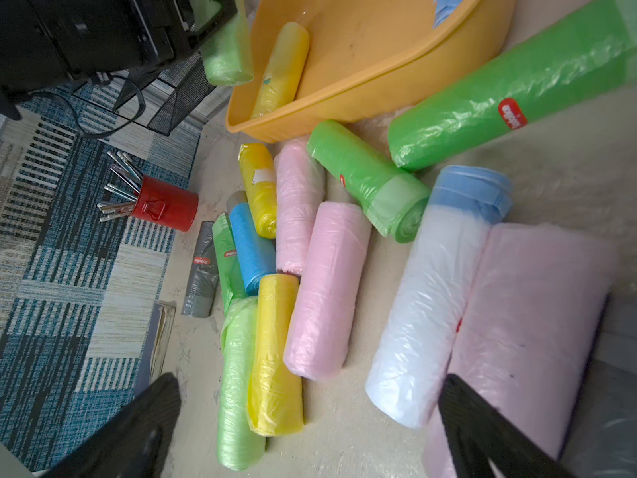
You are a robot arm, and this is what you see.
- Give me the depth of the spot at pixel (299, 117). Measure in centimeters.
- It's roughly 28.6 centimeters from the lens.
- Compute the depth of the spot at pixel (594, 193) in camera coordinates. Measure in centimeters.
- Maybe 15.3 centimeters.
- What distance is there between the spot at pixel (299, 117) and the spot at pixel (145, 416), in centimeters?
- 27.3 centimeters or so.
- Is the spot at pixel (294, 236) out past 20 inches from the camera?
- no
